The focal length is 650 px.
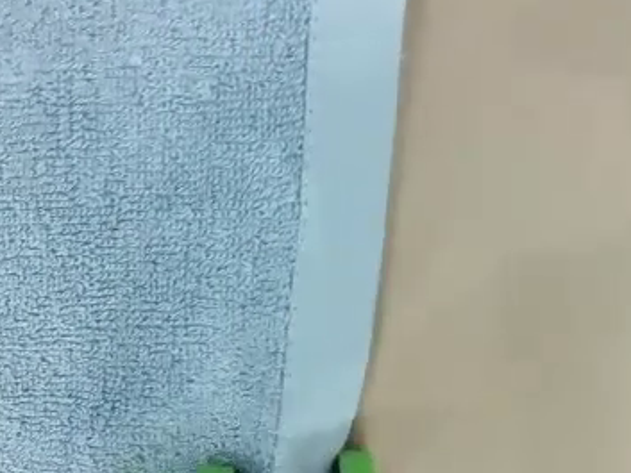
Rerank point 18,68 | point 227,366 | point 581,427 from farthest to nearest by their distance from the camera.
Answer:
point 581,427 → point 227,366 → point 18,68

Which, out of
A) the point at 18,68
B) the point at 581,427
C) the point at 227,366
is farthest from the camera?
the point at 581,427

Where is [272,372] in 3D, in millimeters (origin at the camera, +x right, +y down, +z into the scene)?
(-9, 30, 141)

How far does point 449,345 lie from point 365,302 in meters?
0.02

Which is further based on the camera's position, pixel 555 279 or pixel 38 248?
pixel 555 279

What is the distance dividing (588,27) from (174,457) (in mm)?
139

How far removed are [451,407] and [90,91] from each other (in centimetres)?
10.9

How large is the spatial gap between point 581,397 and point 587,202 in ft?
0.17

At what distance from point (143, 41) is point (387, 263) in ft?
0.23

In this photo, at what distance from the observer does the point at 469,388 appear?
151mm

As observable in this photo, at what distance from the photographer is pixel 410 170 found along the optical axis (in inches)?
5.41

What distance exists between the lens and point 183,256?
0.435 feet

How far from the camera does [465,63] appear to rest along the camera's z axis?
5.29 inches

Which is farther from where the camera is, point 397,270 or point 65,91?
point 397,270

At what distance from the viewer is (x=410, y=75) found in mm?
133

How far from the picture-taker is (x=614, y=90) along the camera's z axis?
0.14m

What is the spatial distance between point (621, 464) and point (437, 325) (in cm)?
7.8

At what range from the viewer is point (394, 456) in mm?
152

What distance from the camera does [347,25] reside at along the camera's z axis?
129 mm

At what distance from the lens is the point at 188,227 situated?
0.13m

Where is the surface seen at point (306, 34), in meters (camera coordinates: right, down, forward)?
(-0.002, -0.041, 0.128)

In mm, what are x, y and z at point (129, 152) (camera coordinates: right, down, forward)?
(-37, -17, 126)

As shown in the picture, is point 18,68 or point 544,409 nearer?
point 18,68
